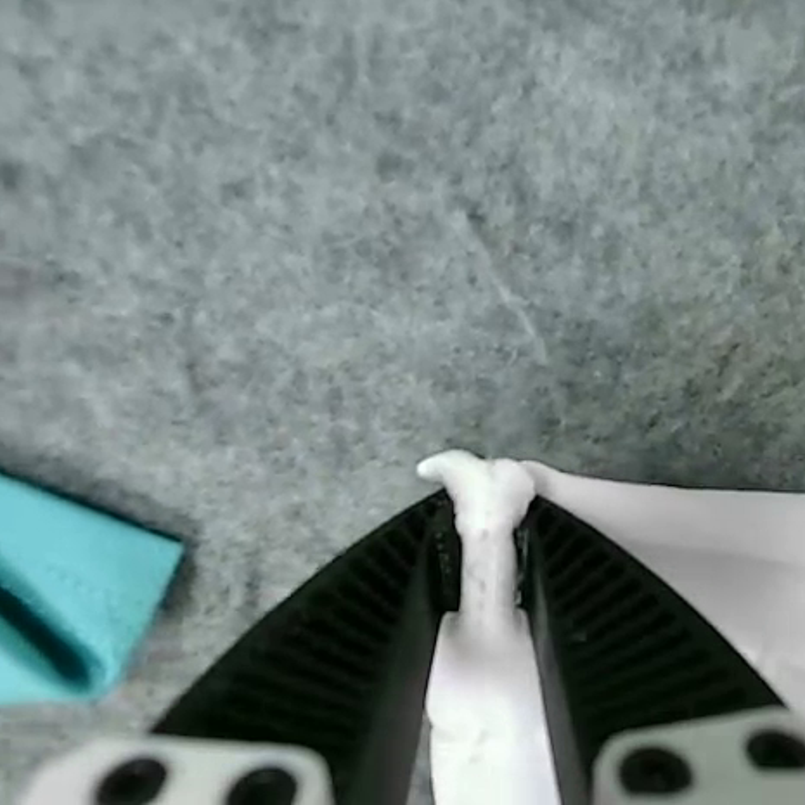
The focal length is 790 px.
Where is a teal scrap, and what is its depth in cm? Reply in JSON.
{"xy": [56, 606], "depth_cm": 11.9}
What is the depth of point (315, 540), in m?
0.127
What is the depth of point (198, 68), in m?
0.103
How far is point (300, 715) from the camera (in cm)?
8.2
